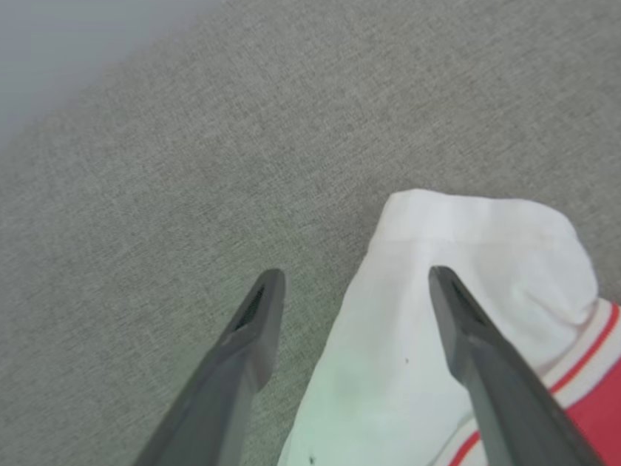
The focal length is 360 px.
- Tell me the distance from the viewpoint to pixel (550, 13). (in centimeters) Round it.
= 14
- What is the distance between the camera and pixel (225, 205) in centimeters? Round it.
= 16
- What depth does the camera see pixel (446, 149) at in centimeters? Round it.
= 15
